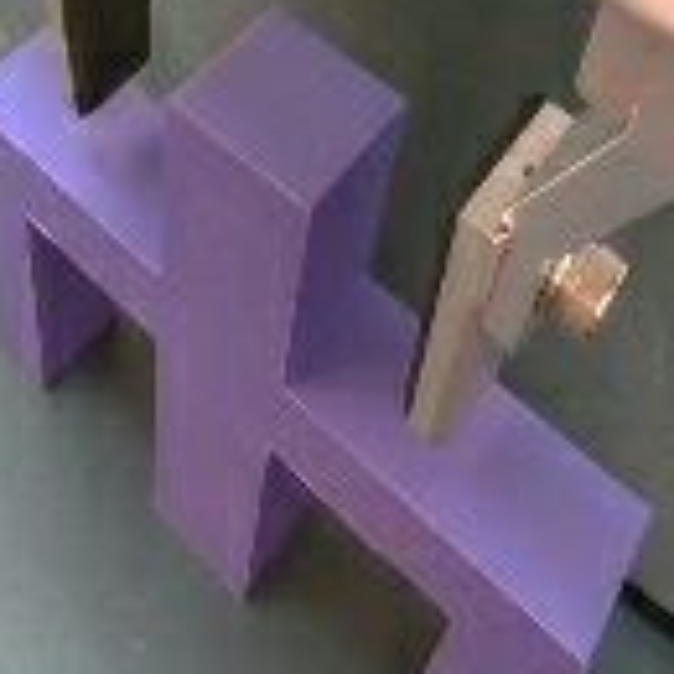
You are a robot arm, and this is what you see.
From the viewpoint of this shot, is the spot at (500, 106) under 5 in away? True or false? false
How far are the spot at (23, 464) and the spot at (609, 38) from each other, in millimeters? 167 mm
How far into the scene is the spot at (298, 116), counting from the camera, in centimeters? 13.9 cm
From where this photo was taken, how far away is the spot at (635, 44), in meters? 0.095 m
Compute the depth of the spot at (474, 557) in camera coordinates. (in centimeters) 14.2 cm
